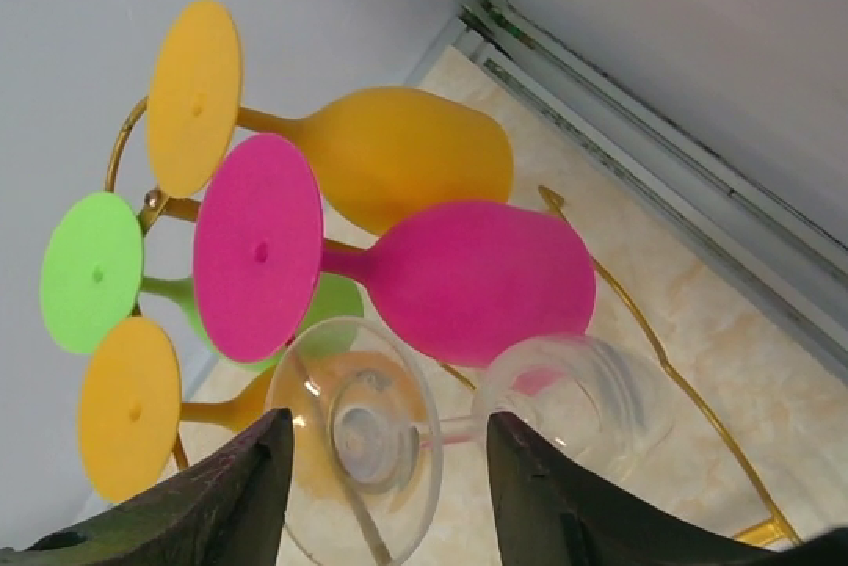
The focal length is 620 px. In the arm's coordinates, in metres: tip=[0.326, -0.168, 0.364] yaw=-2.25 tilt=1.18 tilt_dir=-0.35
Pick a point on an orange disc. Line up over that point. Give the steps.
Orange disc: at (193, 101)
Where the gripper would land: (418, 418)
Gap right in the image ≈ -0.105 m
Gap up in the image ≈ 0.126 m
Image right, in the arm's axes = (cos(yaw), sin(yaw)) = (cos(-2.25), sin(-2.25)) = (-0.628, -0.778)
Image up, in the arm's axes = (-sin(yaw), cos(yaw)) = (0.778, -0.628)
Move = gap right × image right + gap up × image up = -0.105 × (-0.628, -0.778) + 0.126 × (0.778, -0.628) = (0.164, 0.003) m
Goal = tip + move = (0.326, -0.168) + (0.164, 0.003) = (0.490, -0.165) m
Distance to move = √(0.164² + 0.003²) = 0.164 m
Lined up before the move (within 0.02 m)? 0.164 ≥ 0.02, so no
